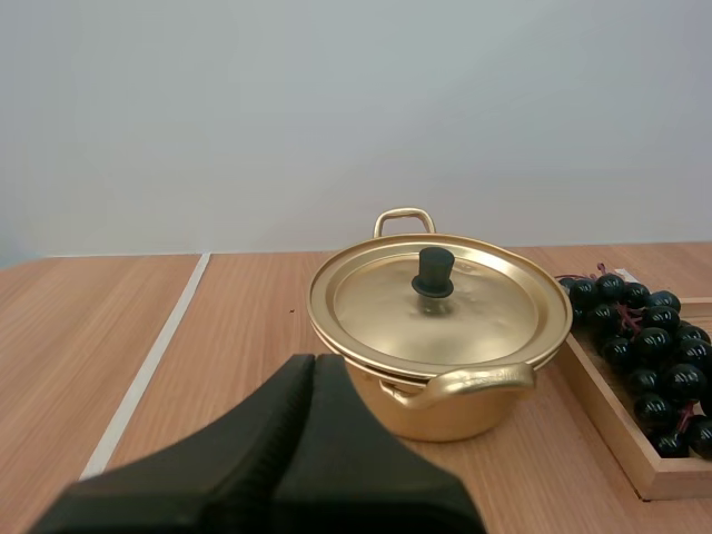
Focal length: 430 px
[INFO] Euclidean point (x=100, y=65)–the pot @ (x=439, y=367) (meters): 0.40
[INFO] black knob position in the image: (x=435, y=272)
